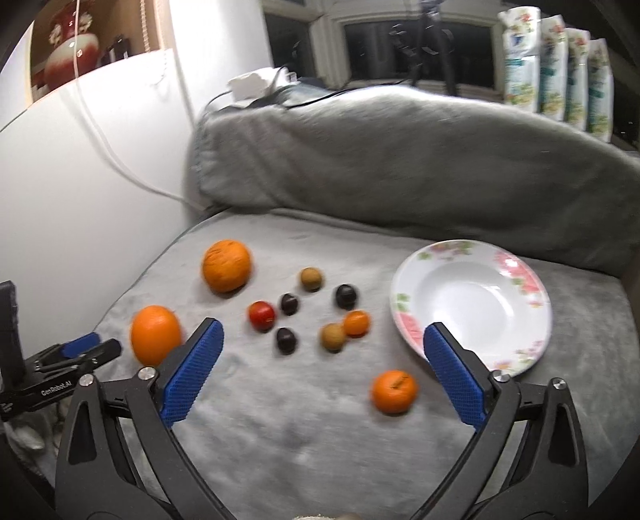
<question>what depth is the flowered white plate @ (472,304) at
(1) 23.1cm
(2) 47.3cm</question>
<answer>1</answer>
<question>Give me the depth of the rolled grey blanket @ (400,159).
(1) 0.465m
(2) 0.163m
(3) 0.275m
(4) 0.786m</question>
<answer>3</answer>
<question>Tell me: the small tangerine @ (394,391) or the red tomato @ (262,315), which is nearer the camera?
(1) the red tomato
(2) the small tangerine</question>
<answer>2</answer>
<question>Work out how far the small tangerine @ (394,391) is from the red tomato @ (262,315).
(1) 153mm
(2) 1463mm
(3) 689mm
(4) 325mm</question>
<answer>1</answer>
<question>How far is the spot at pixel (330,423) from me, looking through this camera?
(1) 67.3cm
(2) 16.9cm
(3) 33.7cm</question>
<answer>2</answer>
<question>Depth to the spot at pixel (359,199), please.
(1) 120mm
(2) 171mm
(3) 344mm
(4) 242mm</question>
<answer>3</answer>
